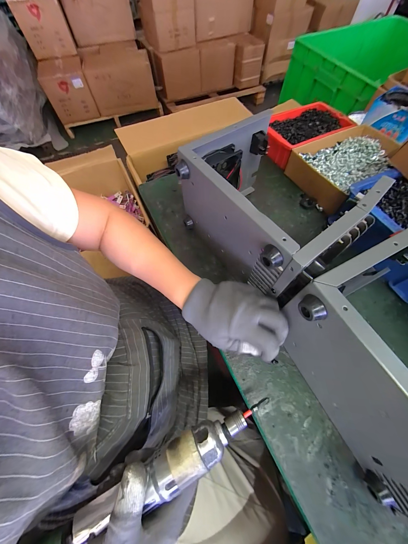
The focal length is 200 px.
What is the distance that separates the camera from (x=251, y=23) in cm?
181.2

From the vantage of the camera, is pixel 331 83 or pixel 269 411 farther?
pixel 331 83

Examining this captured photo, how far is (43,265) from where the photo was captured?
19.0 centimetres

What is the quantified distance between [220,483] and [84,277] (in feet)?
1.370

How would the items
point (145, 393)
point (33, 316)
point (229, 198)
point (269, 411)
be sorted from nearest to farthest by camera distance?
point (33, 316) → point (229, 198) → point (269, 411) → point (145, 393)

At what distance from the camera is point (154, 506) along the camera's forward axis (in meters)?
0.188

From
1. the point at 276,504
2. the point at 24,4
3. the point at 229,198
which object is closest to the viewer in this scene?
the point at 229,198

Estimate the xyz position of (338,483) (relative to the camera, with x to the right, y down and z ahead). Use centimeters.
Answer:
(15.4, 24.1, 22.8)

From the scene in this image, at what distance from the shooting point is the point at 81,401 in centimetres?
20.1

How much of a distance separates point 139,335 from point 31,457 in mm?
177

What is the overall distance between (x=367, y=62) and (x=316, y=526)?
5.124ft

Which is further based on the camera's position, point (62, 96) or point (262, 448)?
point (62, 96)

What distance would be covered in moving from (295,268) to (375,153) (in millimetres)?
478

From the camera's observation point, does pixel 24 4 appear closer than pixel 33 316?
No

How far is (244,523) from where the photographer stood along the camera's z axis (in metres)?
0.331

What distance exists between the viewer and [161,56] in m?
1.866

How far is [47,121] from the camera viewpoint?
1.709 metres

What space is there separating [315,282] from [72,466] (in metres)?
0.274

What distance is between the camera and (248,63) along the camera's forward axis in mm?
1894

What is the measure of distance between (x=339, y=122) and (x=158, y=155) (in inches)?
23.40

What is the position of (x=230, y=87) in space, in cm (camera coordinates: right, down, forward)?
(27.8, -194.9, 211.0)

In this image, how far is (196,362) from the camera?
44.6 centimetres

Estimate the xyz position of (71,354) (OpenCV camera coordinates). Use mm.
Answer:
(-128, 80, 192)
